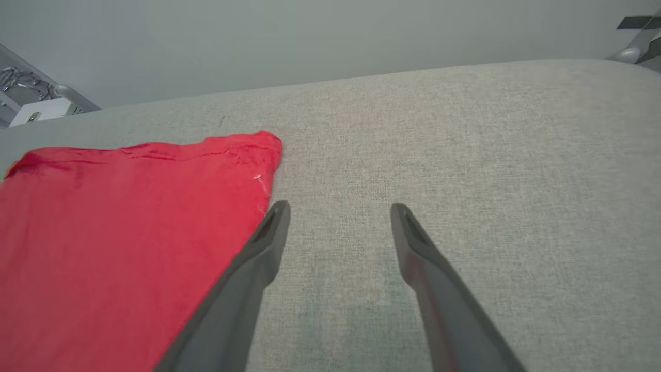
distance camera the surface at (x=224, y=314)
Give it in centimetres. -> about 6.0 centimetres
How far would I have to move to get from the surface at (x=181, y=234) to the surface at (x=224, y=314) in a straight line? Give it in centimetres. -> about 17.3 centimetres
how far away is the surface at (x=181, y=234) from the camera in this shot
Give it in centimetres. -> about 20.4 centimetres
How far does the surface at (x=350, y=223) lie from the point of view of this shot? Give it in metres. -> about 0.187 metres
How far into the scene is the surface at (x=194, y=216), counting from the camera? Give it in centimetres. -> about 21.0 centimetres
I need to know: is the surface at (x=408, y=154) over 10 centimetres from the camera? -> yes
